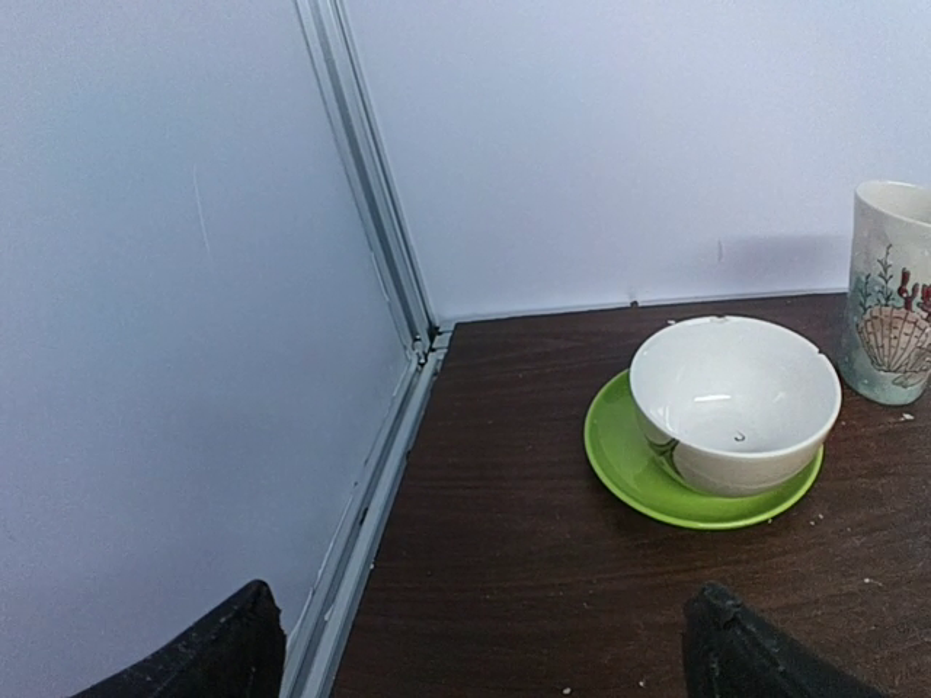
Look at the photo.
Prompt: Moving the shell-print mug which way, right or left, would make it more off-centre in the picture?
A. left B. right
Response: B.

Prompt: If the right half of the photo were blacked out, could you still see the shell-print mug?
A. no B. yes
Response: A.

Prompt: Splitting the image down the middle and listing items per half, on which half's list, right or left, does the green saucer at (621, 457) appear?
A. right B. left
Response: A.

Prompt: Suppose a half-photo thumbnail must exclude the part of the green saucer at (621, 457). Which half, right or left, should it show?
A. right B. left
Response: B.

